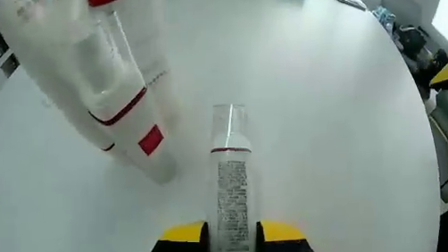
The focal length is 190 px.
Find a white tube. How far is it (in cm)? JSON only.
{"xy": [233, 213], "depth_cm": 9.8}
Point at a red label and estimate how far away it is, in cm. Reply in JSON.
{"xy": [152, 139], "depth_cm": 9.7}
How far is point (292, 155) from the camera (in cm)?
15.2
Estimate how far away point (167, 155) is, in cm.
11.8
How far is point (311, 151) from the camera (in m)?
0.15
